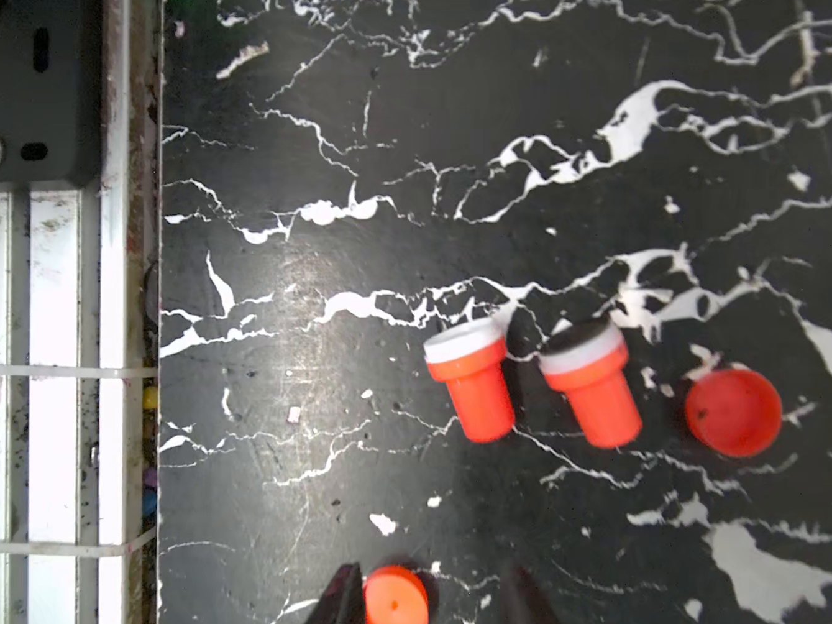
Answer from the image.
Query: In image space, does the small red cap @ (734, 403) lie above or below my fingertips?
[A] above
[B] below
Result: [A] above
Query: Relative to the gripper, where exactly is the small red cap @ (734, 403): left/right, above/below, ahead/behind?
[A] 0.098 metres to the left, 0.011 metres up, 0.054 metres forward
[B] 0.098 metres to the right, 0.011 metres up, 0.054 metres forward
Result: [B] 0.098 metres to the right, 0.011 metres up, 0.054 metres forward
